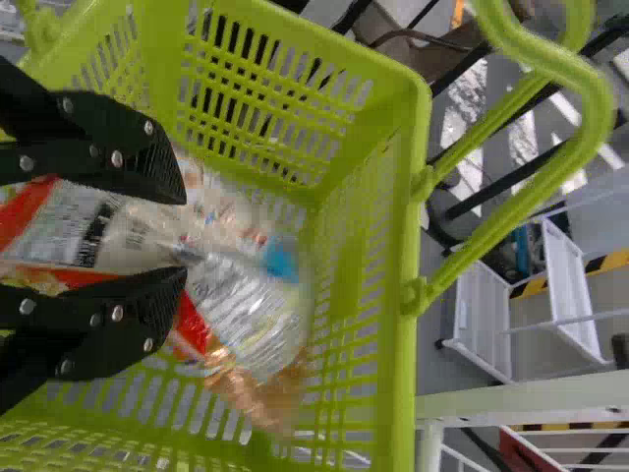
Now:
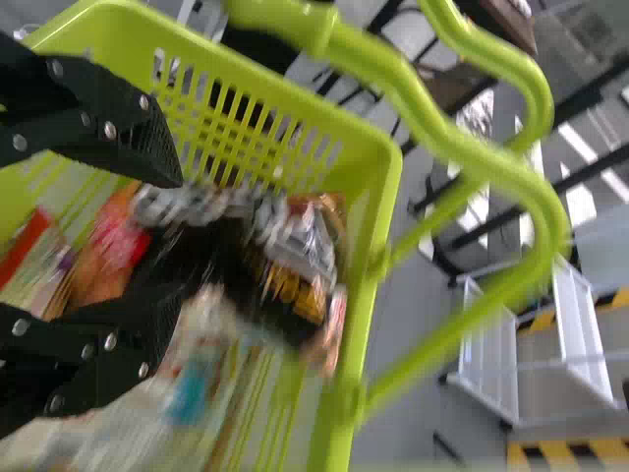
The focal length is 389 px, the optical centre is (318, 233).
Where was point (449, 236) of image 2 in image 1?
[443, 207]
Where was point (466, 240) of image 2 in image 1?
[460, 211]
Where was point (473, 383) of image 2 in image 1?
[467, 347]
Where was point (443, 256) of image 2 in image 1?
[438, 225]
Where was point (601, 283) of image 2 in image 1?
[591, 248]
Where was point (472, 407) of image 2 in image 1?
[467, 370]
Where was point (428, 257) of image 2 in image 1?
[424, 227]
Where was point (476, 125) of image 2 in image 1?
[468, 95]
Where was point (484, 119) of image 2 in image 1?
[476, 89]
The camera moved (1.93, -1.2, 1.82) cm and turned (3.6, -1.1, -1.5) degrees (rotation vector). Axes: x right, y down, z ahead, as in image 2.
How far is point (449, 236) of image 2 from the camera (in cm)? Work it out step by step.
In image 1: (443, 207)
Lens distortion: small
With the camera's turn undone = (443, 207) rotated by (-3.6, 1.1, 1.5) degrees = (451, 235)
Disparity in x = 451 − 449 = 2 px, too small to triangulate
Depth ≈ 200.3 cm
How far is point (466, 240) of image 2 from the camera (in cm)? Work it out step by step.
In image 1: (460, 211)
Lens distortion: small
With the camera's turn undone = (460, 211) rotated by (-3.6, 1.1, 1.5) degrees = (469, 239)
Disparity in x = 469 − 466 = 3 px, too small to triangulate
Depth ≈ 191.6 cm
